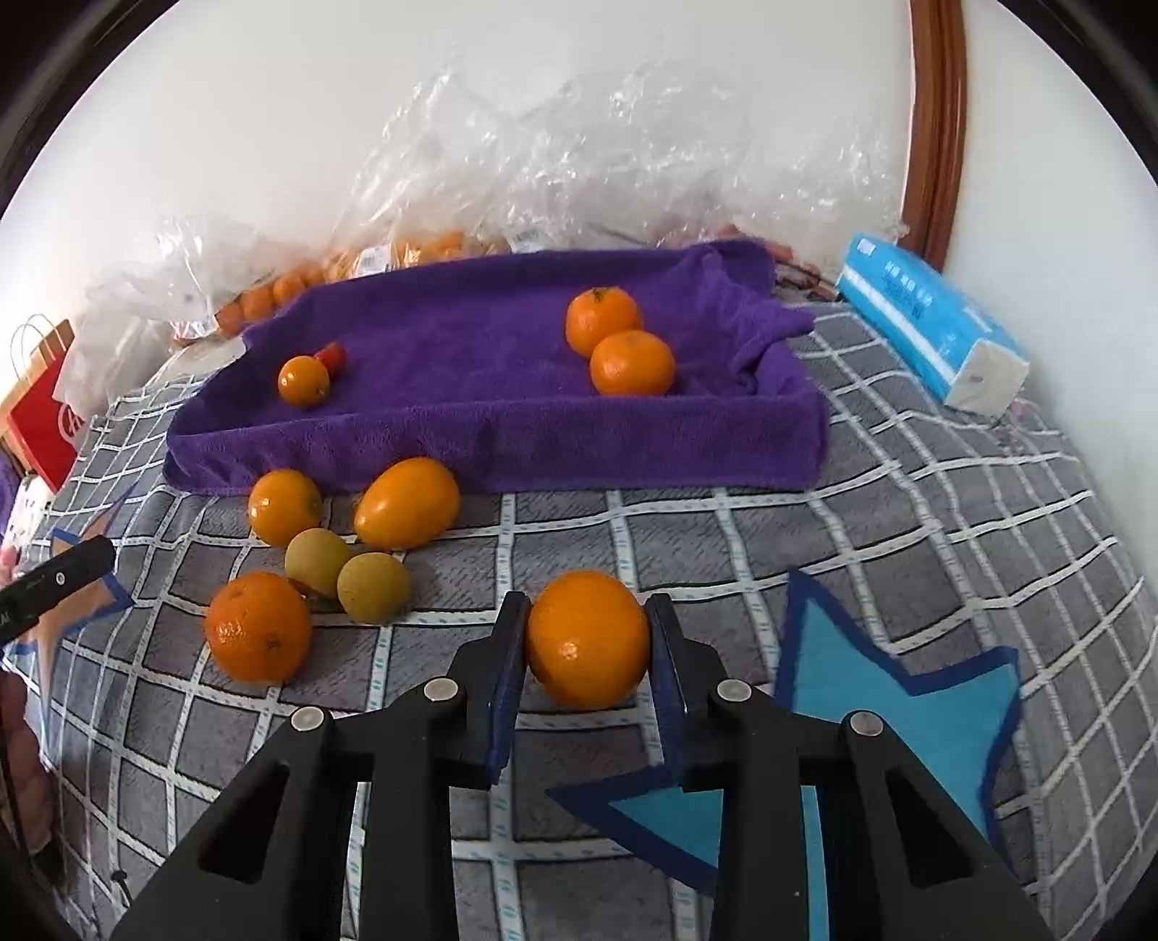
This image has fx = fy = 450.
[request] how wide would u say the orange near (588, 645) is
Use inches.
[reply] That'd be about 1.1 in.
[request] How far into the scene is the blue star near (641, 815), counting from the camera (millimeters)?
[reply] That's 91 mm.
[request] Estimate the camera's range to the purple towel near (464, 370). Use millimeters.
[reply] 241 mm, roughly.
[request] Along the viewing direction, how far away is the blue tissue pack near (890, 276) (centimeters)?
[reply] The blue tissue pack near (890, 276) sits about 23.9 cm away.
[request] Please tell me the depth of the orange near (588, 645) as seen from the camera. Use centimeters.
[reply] I'd say 9.5 cm.
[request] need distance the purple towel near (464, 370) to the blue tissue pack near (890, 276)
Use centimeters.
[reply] That's roughly 30.1 cm.
